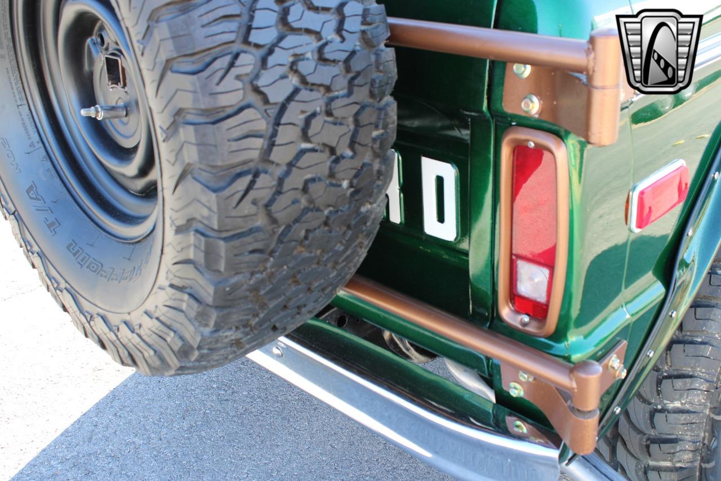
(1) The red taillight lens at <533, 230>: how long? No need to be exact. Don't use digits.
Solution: twenty centimetres
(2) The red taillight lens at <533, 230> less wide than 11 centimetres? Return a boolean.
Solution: true
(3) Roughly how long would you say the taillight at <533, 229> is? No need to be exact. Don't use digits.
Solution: twenty-four centimetres
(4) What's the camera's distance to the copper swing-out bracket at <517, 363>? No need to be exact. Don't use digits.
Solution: one hundred twenty-nine centimetres
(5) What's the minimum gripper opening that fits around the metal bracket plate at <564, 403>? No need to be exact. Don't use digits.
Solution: twelve centimetres
